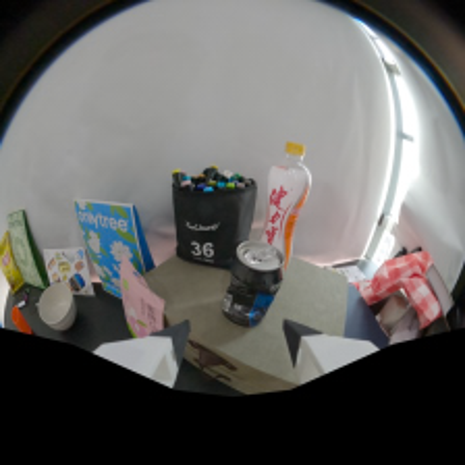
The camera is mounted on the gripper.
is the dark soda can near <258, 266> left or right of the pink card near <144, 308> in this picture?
right
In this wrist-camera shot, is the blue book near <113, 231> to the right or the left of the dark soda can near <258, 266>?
left
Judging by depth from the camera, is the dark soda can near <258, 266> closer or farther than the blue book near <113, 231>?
closer
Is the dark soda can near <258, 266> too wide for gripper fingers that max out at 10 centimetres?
no
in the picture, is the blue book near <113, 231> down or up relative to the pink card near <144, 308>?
up
